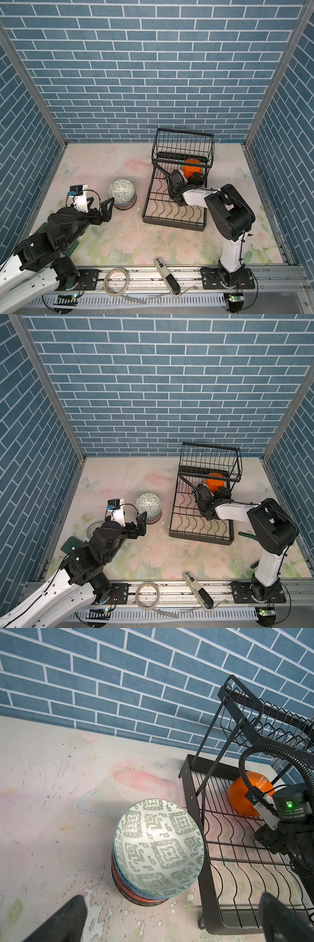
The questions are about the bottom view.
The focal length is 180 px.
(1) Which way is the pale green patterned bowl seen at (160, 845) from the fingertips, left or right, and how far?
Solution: 0.014 m left
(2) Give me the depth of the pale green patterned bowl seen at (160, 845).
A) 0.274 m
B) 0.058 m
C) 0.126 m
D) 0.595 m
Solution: A
